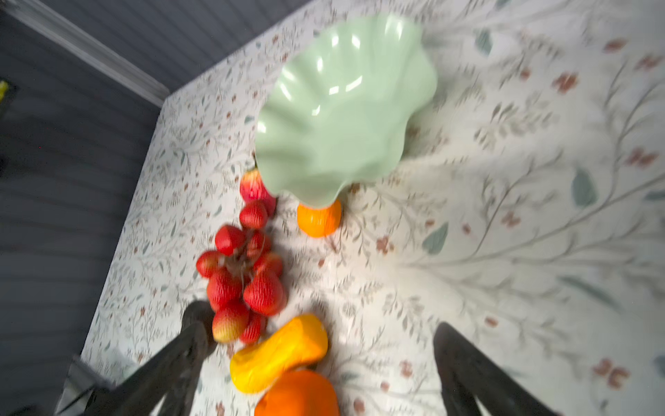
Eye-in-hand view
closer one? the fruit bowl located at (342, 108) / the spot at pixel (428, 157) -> spot at pixel (428, 157)
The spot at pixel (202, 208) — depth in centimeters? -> 46.0
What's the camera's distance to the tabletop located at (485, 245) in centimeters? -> 20.1
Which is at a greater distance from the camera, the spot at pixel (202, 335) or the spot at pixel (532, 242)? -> spot at pixel (532, 242)
